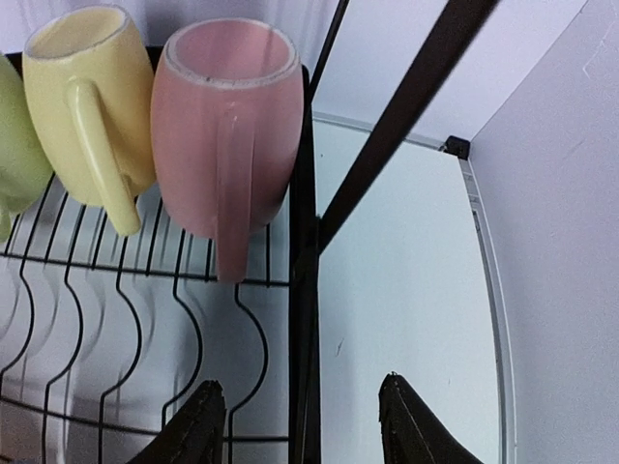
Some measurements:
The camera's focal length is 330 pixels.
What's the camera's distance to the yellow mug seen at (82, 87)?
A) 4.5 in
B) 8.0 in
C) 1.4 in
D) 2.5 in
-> A) 4.5 in
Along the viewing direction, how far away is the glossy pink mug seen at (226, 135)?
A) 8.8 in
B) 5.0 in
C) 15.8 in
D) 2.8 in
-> B) 5.0 in
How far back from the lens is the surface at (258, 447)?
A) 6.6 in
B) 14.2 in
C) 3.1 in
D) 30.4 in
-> A) 6.6 in
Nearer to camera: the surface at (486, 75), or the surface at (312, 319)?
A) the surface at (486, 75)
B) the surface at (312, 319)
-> B) the surface at (312, 319)
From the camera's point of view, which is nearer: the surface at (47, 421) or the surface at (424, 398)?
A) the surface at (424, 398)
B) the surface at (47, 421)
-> B) the surface at (47, 421)
